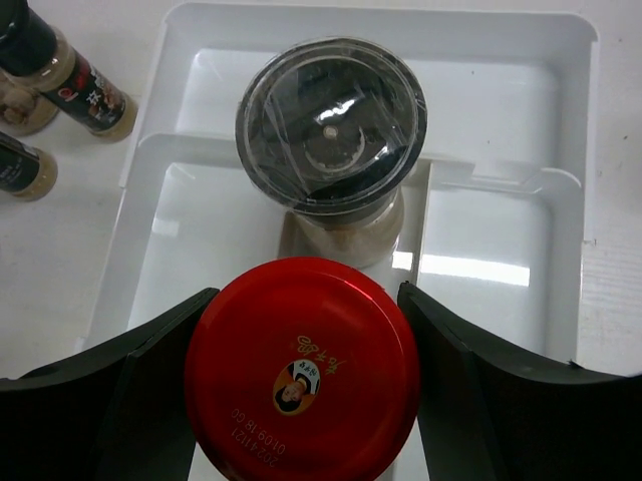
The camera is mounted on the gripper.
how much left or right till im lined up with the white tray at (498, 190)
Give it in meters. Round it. 0.12 m right
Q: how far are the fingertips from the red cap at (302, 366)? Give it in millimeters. approximately 47 mm
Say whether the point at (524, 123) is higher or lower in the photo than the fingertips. higher
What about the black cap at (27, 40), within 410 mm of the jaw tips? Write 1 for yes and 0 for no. 1
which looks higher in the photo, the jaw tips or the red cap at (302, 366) the jaw tips
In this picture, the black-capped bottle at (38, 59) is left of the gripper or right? left
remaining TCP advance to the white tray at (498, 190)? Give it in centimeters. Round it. approximately 10 cm
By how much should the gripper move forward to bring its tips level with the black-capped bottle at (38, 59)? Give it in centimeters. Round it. approximately 14 cm
